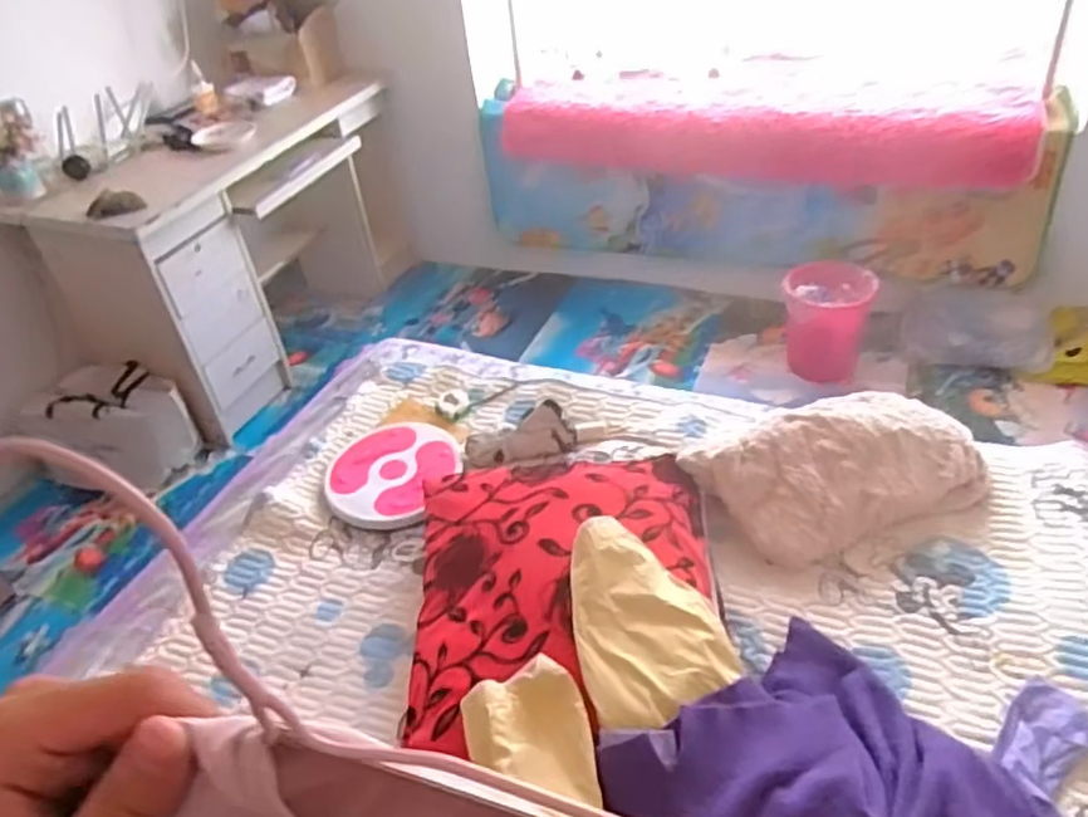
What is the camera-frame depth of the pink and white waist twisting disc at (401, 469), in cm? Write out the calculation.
Edges: (327, 470), (462, 470)
Actual span across the line of sight ≈ 25.5 cm
Apparent span = 462 - 327 = 135 px
Focal length ≈ 800 px
Distance = focal length × actual span / apparent span = 800 × 25.5 / 135 = 151.1 cm
